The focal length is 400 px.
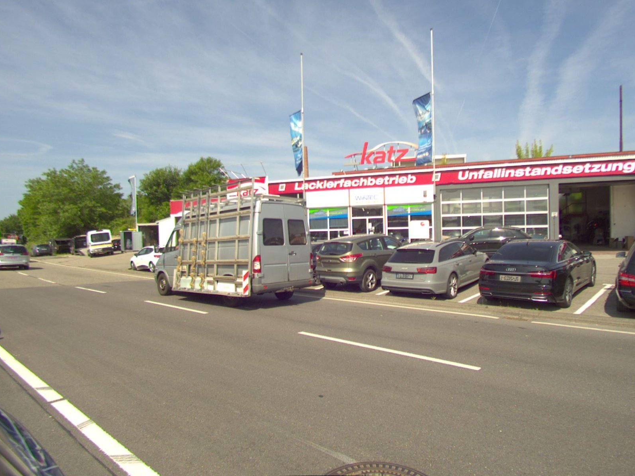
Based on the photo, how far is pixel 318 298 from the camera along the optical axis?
1030 cm

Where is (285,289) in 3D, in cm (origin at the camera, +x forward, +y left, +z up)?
(826, 64, -105)

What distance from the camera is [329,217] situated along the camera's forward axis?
943 cm

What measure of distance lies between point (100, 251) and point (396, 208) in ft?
99.5

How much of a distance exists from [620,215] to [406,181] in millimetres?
13501

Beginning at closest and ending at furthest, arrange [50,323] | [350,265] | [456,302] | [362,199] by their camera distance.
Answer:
[50,323]
[456,302]
[350,265]
[362,199]

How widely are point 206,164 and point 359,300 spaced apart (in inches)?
1705

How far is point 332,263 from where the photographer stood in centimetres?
938

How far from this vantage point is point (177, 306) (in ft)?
32.9

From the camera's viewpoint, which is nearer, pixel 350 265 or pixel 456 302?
pixel 456 302

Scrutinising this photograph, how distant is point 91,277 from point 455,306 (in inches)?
742

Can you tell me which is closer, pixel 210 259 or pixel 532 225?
pixel 210 259

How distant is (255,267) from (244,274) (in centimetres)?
52

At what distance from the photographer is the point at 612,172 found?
18.3 meters

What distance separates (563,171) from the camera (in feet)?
62.3

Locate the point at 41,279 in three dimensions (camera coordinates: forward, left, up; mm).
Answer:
(19484, 13196, -1952)

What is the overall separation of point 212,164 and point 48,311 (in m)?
42.2

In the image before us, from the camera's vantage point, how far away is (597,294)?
31.8 feet

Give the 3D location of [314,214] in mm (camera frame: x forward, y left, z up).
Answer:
(8990, 67, 523)

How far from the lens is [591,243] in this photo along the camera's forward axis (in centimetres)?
3007

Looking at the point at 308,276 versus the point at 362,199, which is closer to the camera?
the point at 308,276

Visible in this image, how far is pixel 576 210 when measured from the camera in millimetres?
33049

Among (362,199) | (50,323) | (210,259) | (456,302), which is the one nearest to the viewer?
(50,323)
